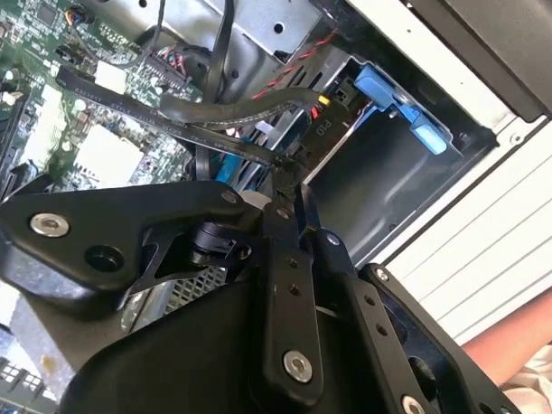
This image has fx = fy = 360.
Q: Work out how far the spot at pixel (2,210) is from the grey bay wall at (384,186).
A: Roughly 18 centimetres.
Q: Find the distance between the spot at pixel (438,116) and the camera.
A: Roughly 15 centimetres.
Q: Give me the range from the camera to the grey bay wall at (384,186).
A: Roughly 21 centimetres.
Q: Which of these is closer to the viewer: the spot at pixel (191,44) or the spot at pixel (310,160)?
A: The spot at pixel (310,160).
